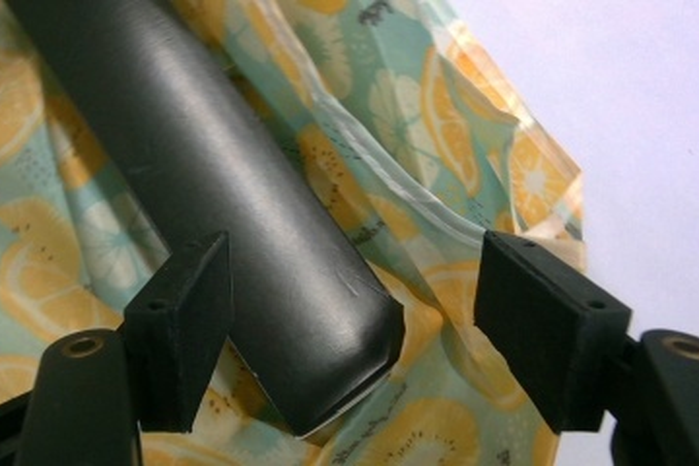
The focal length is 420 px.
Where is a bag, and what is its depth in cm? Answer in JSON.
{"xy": [14, 243], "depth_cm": 15.8}
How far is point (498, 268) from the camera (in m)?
0.089
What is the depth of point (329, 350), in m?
0.128
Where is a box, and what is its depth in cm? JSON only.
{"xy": [230, 193], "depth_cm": 13.5}
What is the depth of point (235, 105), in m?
0.149
